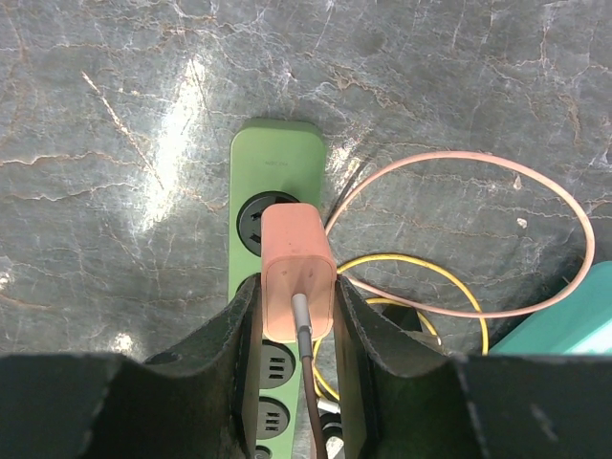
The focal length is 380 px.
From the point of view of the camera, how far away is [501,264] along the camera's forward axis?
234 millimetres

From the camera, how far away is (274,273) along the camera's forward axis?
13.5cm

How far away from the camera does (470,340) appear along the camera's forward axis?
10.16 inches

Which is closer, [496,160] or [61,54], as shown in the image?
[61,54]

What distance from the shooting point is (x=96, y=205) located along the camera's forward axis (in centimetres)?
21.2

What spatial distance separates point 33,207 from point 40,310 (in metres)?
0.071

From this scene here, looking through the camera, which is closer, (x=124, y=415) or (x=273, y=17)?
(x=124, y=415)

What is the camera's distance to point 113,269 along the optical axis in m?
0.228

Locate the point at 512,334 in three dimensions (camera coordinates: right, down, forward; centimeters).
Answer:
(13.4, 6.7, 23.9)

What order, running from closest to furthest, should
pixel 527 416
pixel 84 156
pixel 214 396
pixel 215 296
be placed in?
pixel 527 416 < pixel 214 396 < pixel 84 156 < pixel 215 296

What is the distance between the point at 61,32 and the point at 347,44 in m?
0.138

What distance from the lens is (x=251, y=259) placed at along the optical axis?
19.5 centimetres

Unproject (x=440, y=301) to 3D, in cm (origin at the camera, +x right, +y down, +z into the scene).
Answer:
(8.9, 4.7, 24.4)

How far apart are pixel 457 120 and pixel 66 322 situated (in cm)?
27.0

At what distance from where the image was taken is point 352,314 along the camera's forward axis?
10.1 cm

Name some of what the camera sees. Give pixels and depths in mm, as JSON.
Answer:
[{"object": "green power strip", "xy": [275, 158], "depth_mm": 174}, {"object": "plug", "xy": [297, 258], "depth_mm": 134}]

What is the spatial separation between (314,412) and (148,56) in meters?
0.176

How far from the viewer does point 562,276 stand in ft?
0.784
